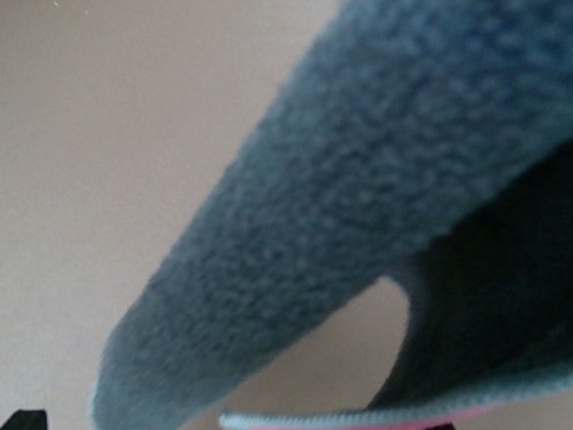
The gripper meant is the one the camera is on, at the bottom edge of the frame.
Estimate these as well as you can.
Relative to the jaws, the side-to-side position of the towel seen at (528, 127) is 4.9 centimetres right.
